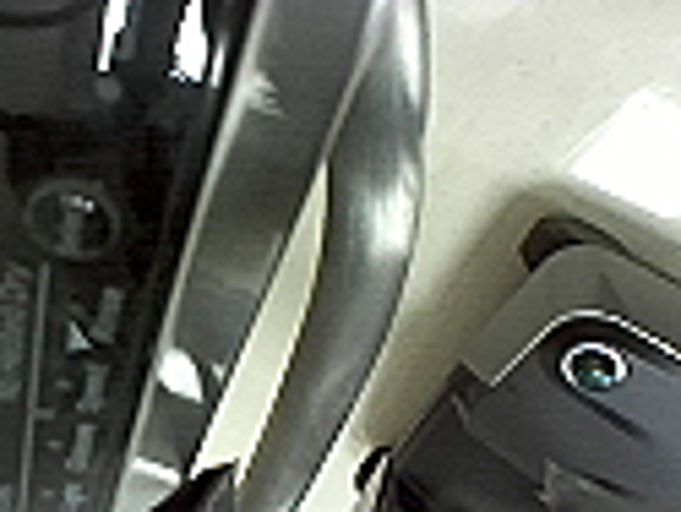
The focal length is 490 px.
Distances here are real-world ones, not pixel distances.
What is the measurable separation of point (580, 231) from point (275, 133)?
63.9 cm

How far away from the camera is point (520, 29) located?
662 mm

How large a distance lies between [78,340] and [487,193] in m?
0.684

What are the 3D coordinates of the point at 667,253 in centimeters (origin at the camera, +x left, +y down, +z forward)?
(-45.8, -0.4, 71.0)

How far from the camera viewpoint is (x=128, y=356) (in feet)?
0.543

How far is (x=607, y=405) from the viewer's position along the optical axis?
20.49 inches

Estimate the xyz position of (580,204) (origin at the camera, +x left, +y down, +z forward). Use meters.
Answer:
(-0.344, -0.075, 0.722)

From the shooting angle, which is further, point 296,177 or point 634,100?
point 634,100

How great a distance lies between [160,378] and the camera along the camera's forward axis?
0.176 m

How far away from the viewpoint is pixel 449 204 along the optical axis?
78.1 cm

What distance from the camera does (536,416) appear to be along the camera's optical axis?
0.560 meters

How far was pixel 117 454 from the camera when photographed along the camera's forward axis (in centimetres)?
18.8

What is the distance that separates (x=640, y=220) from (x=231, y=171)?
2.376 feet

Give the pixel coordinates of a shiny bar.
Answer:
(340, 247)

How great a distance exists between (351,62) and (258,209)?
0.050 m

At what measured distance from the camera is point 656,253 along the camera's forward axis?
28.17 inches

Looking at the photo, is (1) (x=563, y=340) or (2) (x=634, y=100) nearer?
(1) (x=563, y=340)
